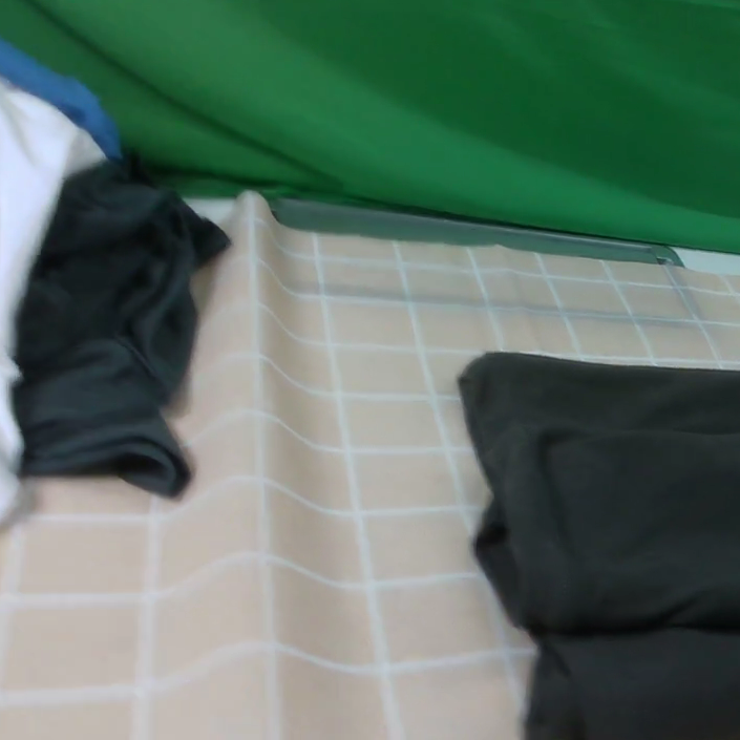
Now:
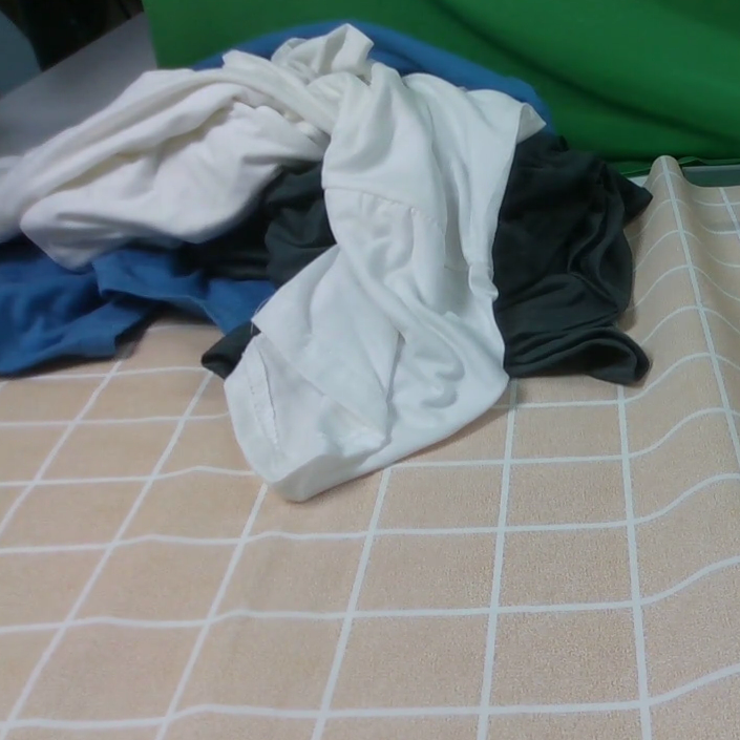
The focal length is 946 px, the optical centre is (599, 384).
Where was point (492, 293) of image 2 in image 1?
[10, 371]
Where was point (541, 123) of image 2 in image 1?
[98, 153]
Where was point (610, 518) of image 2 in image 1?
[119, 680]
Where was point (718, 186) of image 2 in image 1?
[311, 231]
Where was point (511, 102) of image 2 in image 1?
[63, 123]
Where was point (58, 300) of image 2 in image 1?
out of view
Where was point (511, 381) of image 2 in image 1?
[23, 487]
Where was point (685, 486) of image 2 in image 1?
[207, 645]
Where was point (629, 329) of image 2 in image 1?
[178, 419]
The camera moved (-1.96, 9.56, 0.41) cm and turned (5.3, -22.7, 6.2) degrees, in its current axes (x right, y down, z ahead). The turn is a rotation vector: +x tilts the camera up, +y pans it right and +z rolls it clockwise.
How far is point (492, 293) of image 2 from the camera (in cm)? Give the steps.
Match in image 1: (10, 371)
Lens distortion: small
Corrected for the turn = (10, 371) rotated by (-5.3, 22.7, -6.2) degrees = (450, 492)
Parallax in y = 492 − 293 = 199 px
Pixels from centre = 492 − 384 = 108 px
Depth = (focal length × move down − pixels from centre × move ahead) / parallax = (946 × 9.56 − 108 × 0.41) / 199 = (9043.76 − 44.28) / 199 = 8999.48 / 199 = 45.2 cm
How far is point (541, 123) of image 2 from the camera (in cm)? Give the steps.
Match in image 1: (98, 153)
Lens distortion: small
Corrected for the turn = (98, 153) rotated by (-5.3, 22.7, -6.2) degrees = (502, 295)
Parallax in y = 295 − 123 = 172 px
Pixels from centre = 295 − 384 = -89 px
Depth = (focal length × move down − pixels from centre × move ahead) / parallax = (946 × 9.56 − (-89) × 0.41) / 172 = (9043.76 − (-36.49)) / 172 = 9080.25 / 172 = 52.8 cm
